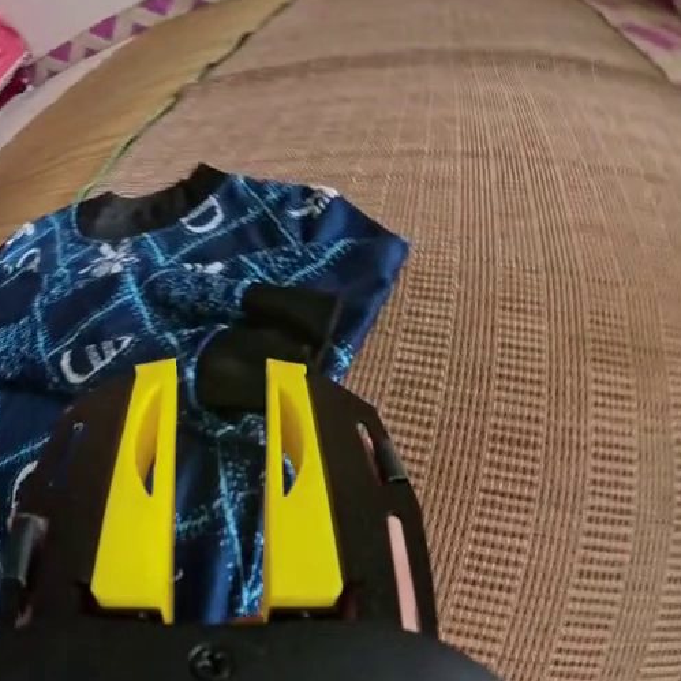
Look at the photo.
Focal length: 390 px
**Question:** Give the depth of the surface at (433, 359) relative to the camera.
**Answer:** 330 mm

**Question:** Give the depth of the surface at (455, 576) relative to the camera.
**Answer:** 239 mm

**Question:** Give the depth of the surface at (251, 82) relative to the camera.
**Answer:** 714 mm

